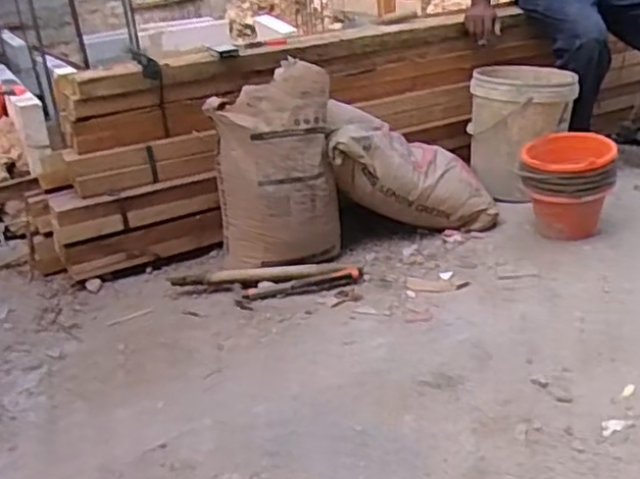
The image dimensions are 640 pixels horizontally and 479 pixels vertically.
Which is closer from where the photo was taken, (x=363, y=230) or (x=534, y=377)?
(x=534, y=377)

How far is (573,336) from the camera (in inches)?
59.60

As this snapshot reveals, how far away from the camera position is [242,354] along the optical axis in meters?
1.62

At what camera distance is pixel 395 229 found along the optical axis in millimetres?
2203

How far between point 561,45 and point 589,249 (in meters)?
0.79

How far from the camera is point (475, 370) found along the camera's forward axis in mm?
1387

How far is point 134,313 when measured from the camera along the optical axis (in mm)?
1877

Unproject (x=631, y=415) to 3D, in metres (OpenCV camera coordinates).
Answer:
(0.574, 0.325, 1.264)

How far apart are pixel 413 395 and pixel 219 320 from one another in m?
0.65

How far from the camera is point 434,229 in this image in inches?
84.45

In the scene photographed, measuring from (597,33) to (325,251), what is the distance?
1.18 metres

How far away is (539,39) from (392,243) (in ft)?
3.35

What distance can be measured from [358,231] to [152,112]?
2.408 feet

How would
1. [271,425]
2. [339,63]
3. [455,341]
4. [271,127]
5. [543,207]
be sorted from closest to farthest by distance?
[271,425]
[455,341]
[271,127]
[543,207]
[339,63]

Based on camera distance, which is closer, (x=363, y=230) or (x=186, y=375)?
(x=186, y=375)

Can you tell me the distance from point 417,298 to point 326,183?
1.398 feet

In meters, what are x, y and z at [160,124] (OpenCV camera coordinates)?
(-0.495, -0.357, 2.138)

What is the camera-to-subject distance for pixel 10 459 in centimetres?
131.4

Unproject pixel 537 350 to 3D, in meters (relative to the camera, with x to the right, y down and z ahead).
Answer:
(0.464, 0.236, 1.464)

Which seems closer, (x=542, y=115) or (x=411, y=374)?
(x=411, y=374)

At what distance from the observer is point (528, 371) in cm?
138.2

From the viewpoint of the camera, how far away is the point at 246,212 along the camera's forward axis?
1.95 m

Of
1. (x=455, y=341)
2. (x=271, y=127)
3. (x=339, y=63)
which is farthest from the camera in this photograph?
(x=339, y=63)
